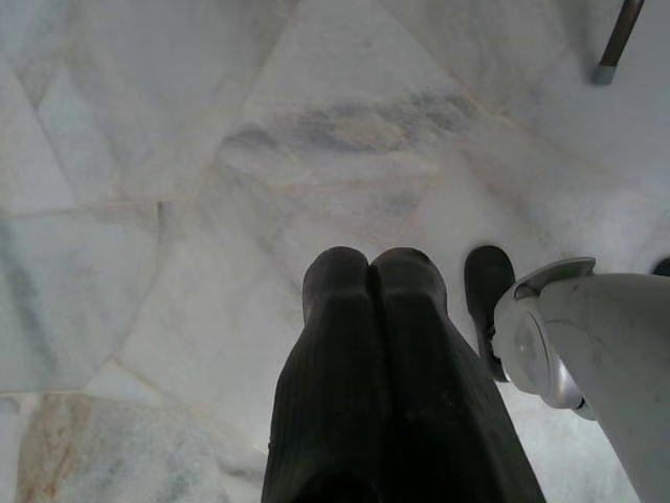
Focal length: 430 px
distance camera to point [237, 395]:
68 centimeters
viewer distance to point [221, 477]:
69 centimeters
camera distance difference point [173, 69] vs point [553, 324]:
43 centimeters
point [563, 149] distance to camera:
60 centimeters
